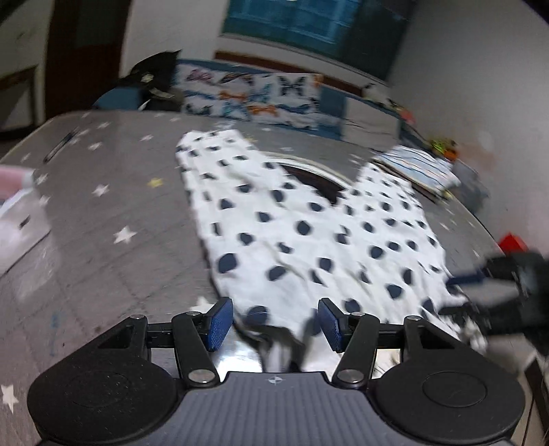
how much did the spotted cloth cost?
i can't tell what it cost from a photo.

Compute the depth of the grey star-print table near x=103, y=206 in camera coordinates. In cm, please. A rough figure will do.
25cm

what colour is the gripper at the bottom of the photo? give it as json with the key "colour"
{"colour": "black"}

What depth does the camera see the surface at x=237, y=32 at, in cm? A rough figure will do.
198cm

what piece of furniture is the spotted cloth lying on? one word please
table

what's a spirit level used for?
it's used to check whether a surface is perfectly horizontal or vertical.

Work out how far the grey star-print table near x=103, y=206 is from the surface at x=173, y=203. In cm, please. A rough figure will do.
9cm

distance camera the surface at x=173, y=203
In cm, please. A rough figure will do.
29cm

